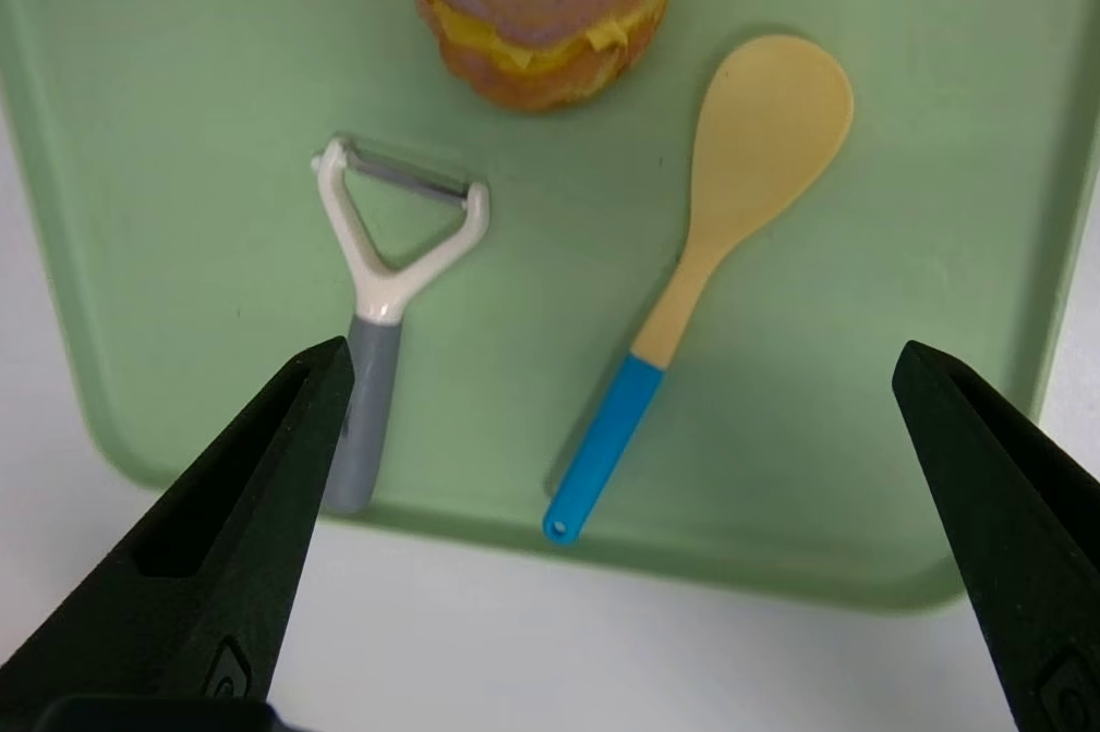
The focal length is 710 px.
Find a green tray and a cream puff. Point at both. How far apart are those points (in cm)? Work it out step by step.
Green tray: pixel (183, 326), depth ≈ 30.8 cm
Cream puff: pixel (543, 53), depth ≈ 18.6 cm
Difference across the image ≈ 17.1 cm
Depth difference = 30.8 − 18.6 = 12.2 cm
Total distance = √(difference across the image² + depth difference²) = √(17.1² + 12.2²) = 21.0 cm
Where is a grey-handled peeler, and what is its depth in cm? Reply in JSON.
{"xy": [378, 293], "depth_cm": 25.7}
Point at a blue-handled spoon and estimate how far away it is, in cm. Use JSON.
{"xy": [716, 216], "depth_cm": 22.2}
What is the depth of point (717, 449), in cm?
25.2
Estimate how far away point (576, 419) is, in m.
0.265
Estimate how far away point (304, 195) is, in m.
0.269
